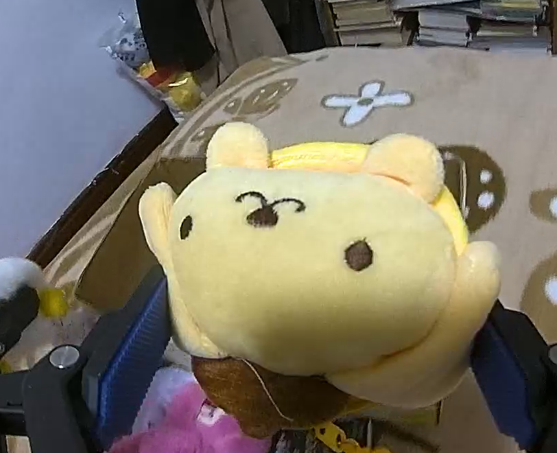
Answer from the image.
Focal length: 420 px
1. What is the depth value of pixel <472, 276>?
3.5 inches
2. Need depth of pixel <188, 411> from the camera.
10.0 inches
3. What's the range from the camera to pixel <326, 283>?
3.5 inches
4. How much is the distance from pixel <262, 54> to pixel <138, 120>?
19.2 inches
